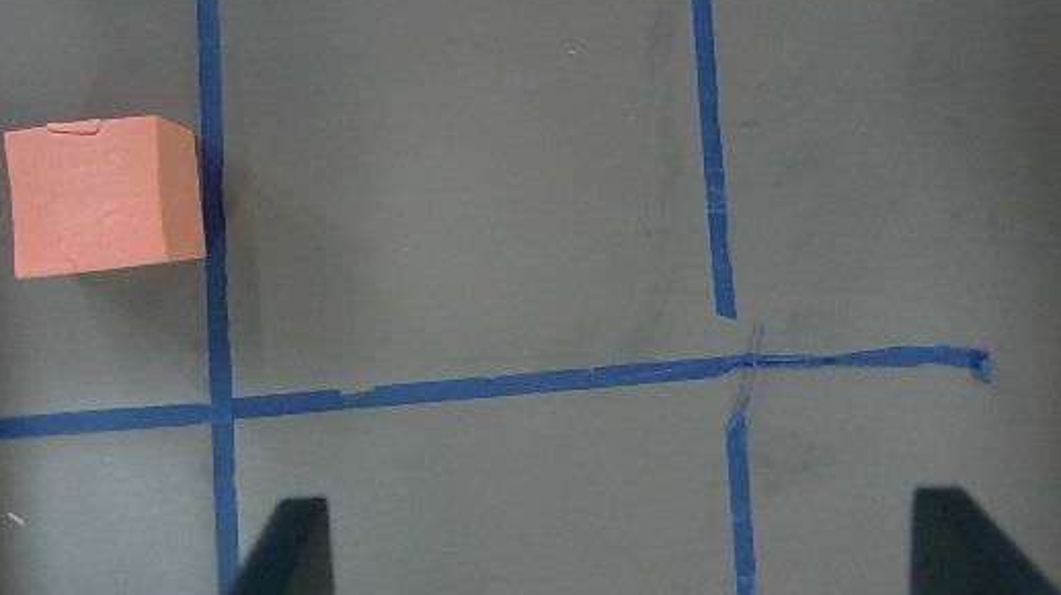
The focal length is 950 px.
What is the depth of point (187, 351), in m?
0.444
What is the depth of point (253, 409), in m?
0.445
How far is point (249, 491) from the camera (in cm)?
44.3
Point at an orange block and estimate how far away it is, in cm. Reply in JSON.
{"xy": [103, 189], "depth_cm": 38.7}
